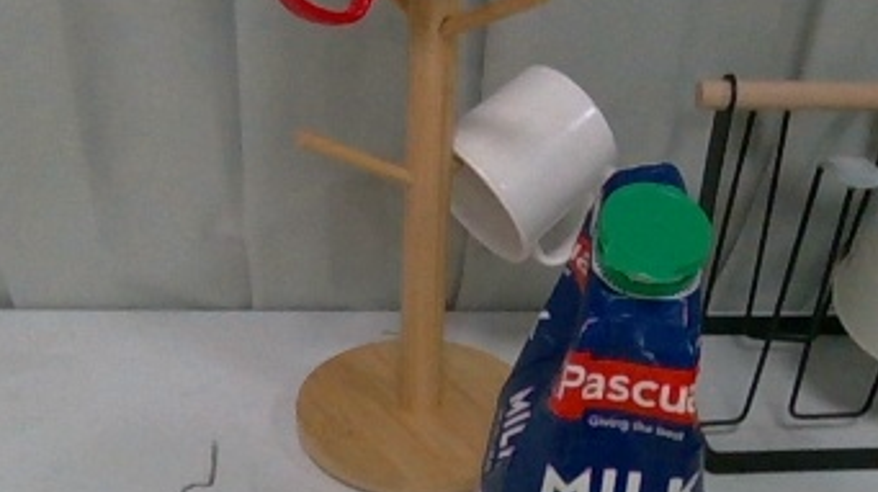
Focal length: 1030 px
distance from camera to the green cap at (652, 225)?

Seen from the camera, the green cap at (652, 225) lies at a depth of 27.6 cm.

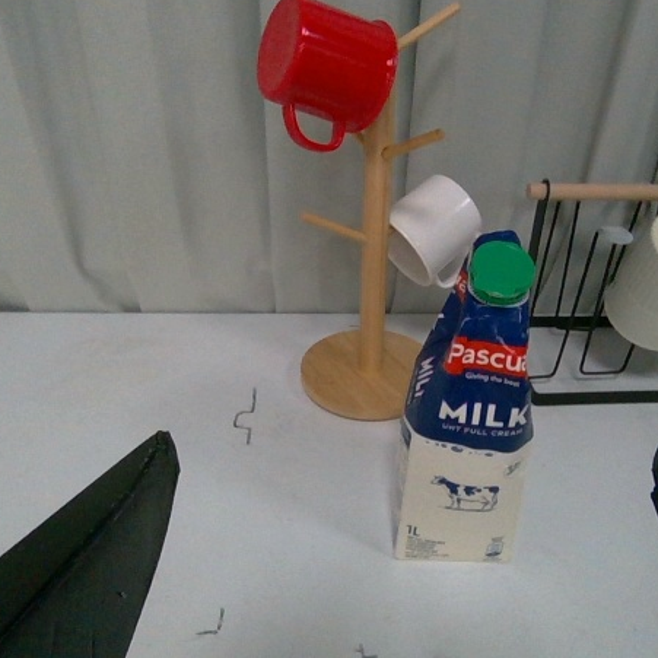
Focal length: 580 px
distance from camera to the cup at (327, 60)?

Seen from the camera, the cup at (327, 60) lies at a depth of 34.8 cm.

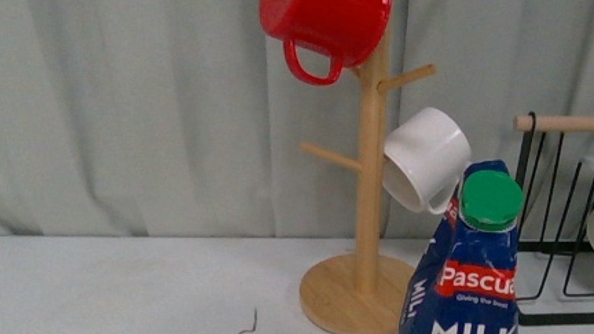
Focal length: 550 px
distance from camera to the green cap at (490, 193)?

Seen from the camera, the green cap at (490, 193) lies at a depth of 27.4 cm.

